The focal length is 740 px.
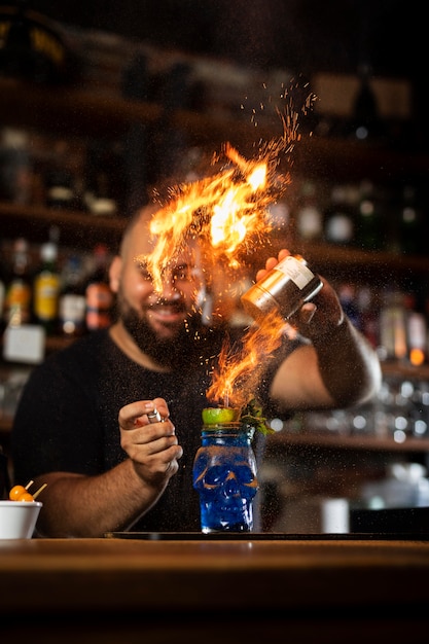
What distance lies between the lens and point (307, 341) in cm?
144

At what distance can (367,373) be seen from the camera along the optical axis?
154 centimetres

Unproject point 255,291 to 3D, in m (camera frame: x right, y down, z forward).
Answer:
(0.07, -0.05, 1.23)

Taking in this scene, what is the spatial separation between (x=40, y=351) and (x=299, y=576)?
65.0 inches

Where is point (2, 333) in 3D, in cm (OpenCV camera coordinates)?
(-64, 4, 224)

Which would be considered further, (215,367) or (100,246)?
(100,246)

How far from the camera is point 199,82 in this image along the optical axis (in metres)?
2.34

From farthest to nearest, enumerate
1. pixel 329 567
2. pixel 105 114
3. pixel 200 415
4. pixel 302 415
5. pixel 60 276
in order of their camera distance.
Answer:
pixel 60 276 > pixel 105 114 > pixel 302 415 > pixel 200 415 > pixel 329 567

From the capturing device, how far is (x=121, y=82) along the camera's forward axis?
86.9 inches

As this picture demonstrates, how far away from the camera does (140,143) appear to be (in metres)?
1.66

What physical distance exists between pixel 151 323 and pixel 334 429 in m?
0.99

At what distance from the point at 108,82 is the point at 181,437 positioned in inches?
56.2

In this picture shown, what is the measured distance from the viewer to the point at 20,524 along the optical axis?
1052 mm

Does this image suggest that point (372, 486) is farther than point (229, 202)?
Yes

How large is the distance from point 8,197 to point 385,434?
55.7 inches

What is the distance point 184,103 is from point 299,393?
1.04 m

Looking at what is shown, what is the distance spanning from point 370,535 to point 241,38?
115 cm

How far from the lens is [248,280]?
1438 mm

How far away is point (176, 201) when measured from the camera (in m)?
1.48

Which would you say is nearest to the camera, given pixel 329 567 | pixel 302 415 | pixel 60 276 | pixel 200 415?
pixel 329 567

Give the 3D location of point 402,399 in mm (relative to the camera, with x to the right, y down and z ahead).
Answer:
(627, 259, 2477)

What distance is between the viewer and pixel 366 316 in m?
1.66

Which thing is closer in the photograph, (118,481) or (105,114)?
(118,481)
